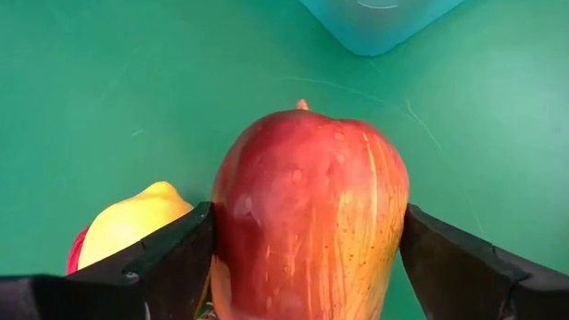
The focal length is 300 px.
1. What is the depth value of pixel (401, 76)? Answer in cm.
about 17.6 centimetres
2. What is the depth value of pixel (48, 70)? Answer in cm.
about 20.4 centimetres
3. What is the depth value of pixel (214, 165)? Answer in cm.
about 17.1 centimetres
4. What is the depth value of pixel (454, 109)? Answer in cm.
about 16.7 centimetres
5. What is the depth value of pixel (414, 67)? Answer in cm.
about 17.6 centimetres
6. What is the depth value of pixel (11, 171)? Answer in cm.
about 18.4 centimetres
